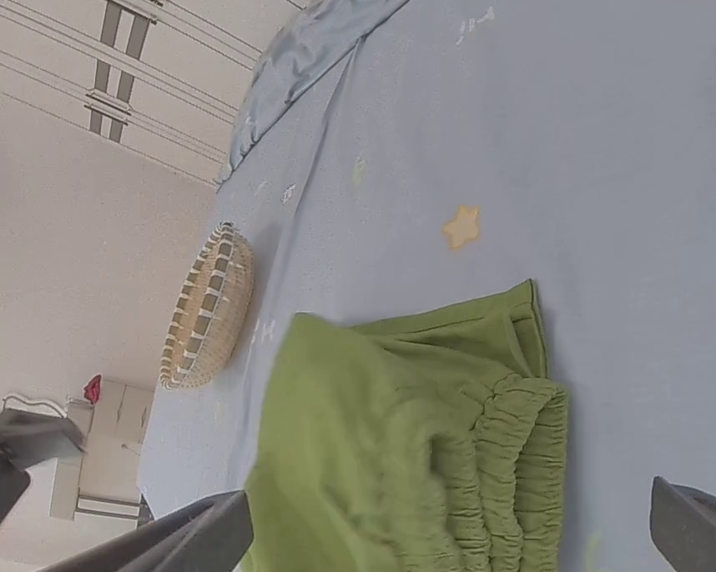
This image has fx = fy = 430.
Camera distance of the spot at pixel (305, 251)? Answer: 0.537 meters
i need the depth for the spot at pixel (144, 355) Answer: 3.202 meters
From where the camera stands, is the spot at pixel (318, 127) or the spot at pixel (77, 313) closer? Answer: the spot at pixel (318, 127)
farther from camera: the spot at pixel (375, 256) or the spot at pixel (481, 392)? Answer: the spot at pixel (375, 256)
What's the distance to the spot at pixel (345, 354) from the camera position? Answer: 0.221 meters
